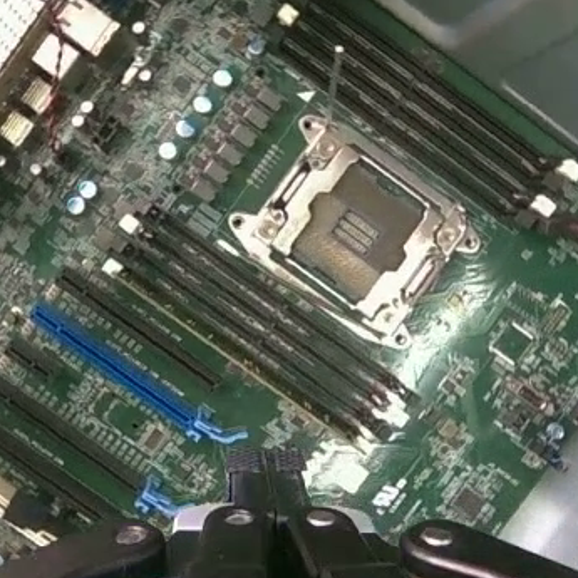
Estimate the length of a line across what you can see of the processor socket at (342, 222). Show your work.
Actual size ≈ 8.5 cm
Endpoints: (284, 180), (431, 286)
Size in pixels = √((431 − 284)² + (286 − 180)²) = 181 px
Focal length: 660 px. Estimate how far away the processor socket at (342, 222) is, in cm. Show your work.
Depth = focal length × actual size / size in pixels = 660 × 8.5 / 181 = 31.0 cm
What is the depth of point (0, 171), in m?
0.31
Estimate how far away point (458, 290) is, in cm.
31.4
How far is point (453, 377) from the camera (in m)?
0.32
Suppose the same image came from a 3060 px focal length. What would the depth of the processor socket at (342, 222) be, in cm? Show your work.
Depth = focal length × actual size / size in pixels = 3060 × 8.5 / 181 = 143.7 cm
